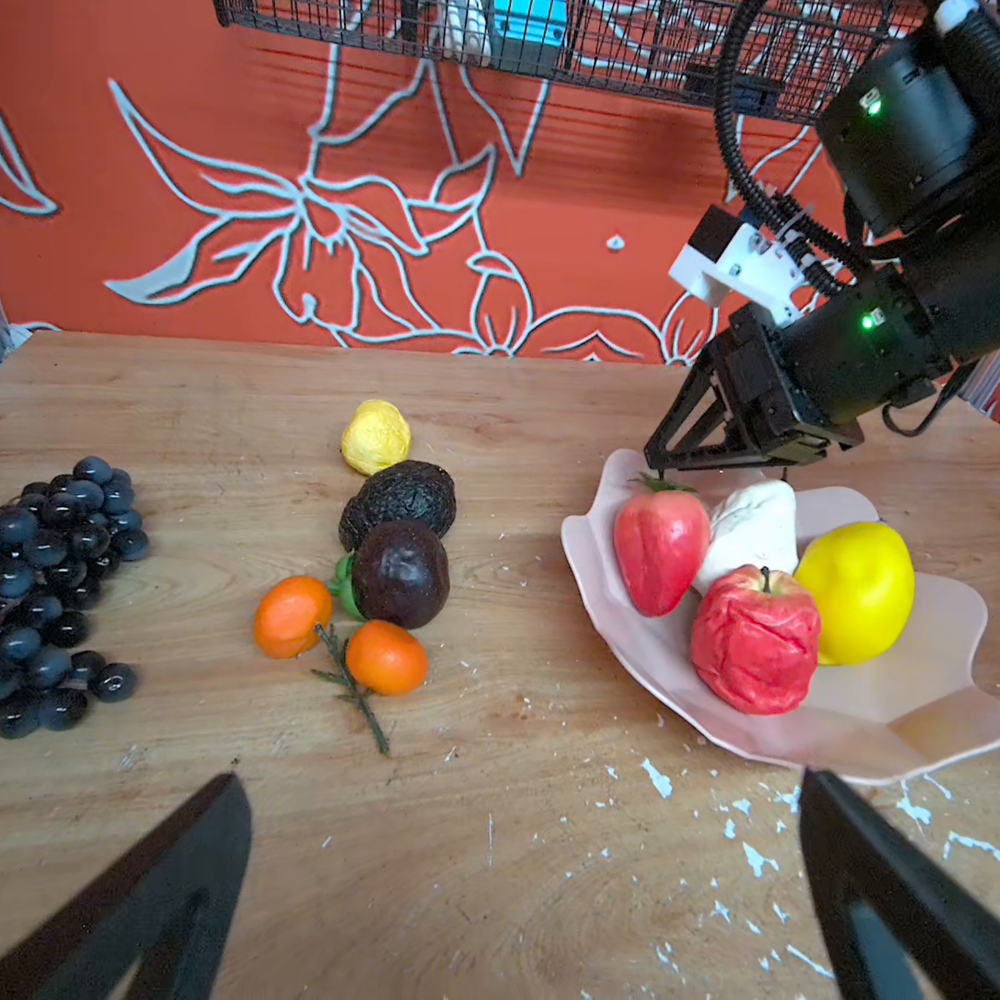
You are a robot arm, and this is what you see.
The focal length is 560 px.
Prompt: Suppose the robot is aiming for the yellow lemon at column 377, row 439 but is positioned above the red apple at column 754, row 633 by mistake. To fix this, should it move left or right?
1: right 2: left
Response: 2

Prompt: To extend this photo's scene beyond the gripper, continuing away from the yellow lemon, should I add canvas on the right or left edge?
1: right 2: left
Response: 1

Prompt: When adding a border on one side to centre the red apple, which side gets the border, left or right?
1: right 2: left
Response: 1

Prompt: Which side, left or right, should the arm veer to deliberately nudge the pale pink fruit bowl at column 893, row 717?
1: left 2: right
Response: 2

